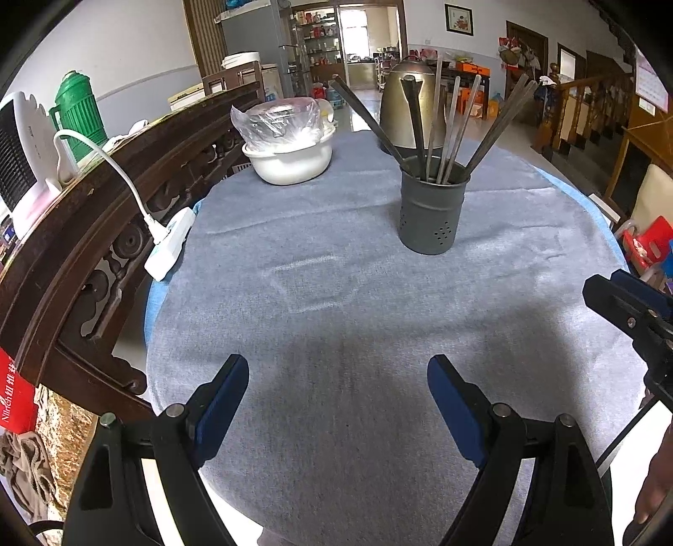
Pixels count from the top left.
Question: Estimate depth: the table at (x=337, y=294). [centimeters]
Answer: 27.5cm.

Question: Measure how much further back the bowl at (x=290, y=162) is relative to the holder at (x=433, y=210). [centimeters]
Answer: 15.1cm.

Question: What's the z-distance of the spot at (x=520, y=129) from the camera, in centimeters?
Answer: 250.9cm.

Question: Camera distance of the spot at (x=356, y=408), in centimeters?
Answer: 19.8cm.

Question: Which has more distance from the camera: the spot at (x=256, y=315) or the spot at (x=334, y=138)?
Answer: The spot at (x=334, y=138).

